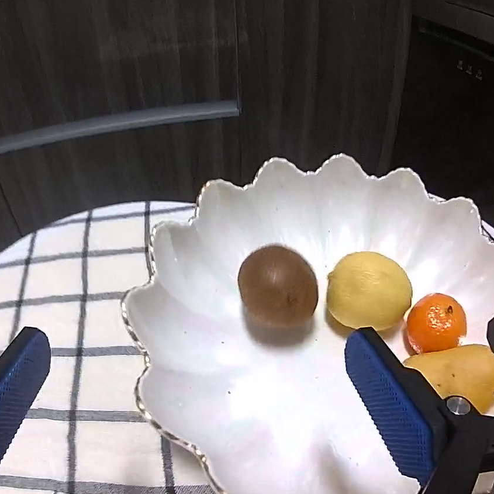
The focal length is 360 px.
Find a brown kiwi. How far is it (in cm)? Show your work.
Location: (278, 287)
Edge pixels: (268, 245), (288, 330)
Span in the image = √((288 - 268)² + (330 - 245)²) = 87 px
True span ≈ 5.5 cm
Depth = focal length × true span / span in the image = 360 × 5.5 / 87 = 22.8 cm
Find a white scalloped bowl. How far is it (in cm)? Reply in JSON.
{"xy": [319, 205], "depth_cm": 30.3}
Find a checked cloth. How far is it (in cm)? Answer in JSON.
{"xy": [62, 275], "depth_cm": 31.3}
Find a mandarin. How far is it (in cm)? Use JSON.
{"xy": [436, 322], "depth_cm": 19.2}
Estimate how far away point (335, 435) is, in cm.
18.1
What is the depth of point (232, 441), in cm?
17.5
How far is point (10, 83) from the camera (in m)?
0.640
